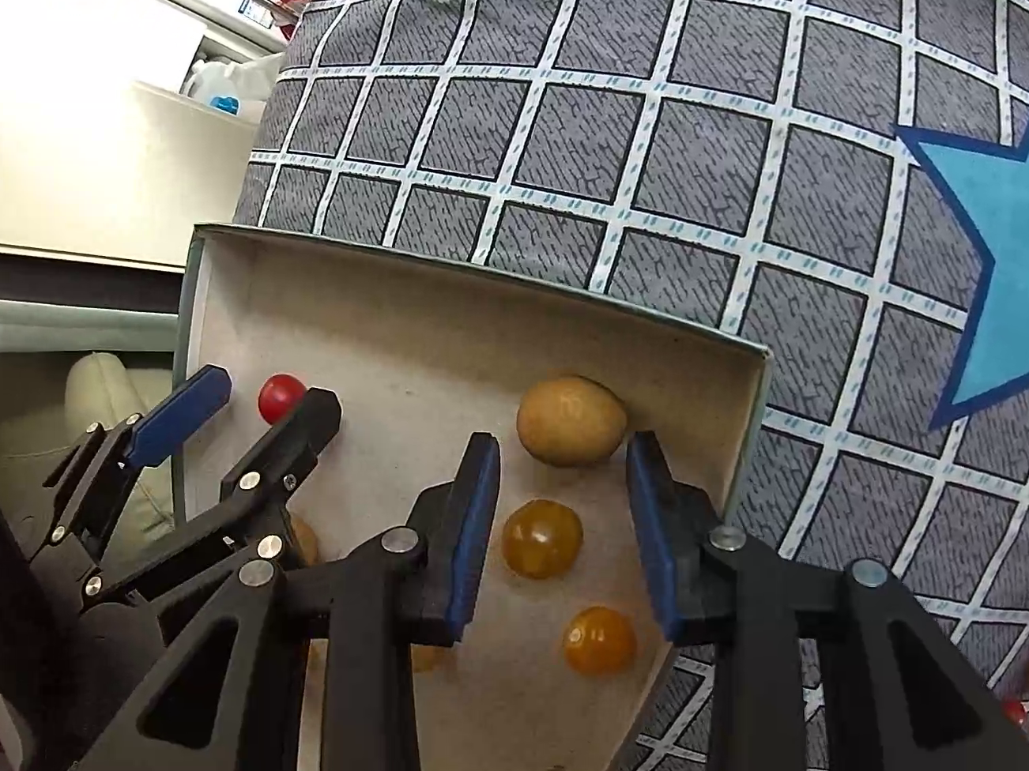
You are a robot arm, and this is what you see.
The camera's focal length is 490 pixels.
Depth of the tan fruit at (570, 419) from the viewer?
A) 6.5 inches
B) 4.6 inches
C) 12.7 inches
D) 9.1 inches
B
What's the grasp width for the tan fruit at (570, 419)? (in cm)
2.8 centimeters.
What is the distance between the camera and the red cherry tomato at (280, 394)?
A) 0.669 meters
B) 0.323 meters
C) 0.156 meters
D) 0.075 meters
C
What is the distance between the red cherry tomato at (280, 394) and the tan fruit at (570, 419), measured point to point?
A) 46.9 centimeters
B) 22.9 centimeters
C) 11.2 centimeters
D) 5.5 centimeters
C
